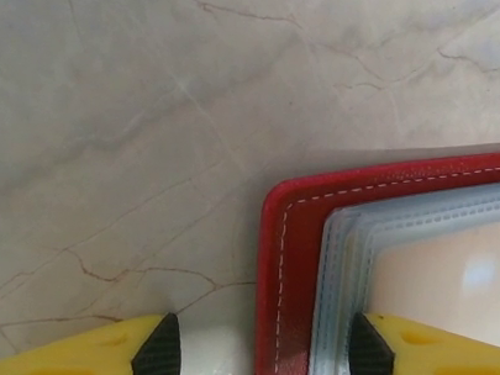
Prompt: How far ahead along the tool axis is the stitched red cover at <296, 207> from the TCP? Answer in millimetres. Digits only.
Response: 7

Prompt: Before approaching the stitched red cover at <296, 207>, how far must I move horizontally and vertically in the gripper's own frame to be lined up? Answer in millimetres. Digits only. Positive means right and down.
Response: [6, -25]

